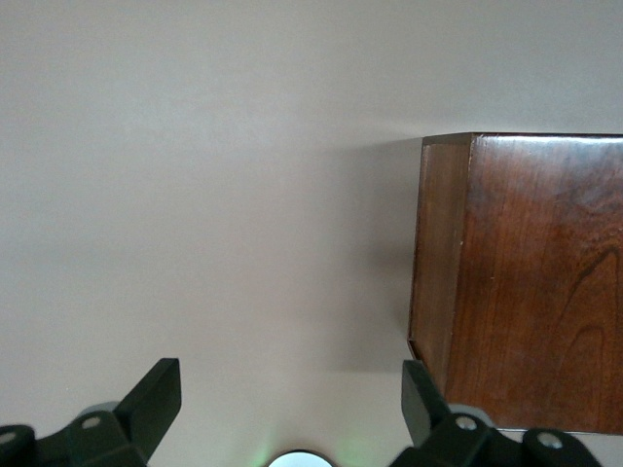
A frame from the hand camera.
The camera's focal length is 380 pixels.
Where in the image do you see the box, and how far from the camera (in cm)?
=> (x=527, y=283), 41cm
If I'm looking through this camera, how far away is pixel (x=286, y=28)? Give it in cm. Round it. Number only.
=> 55
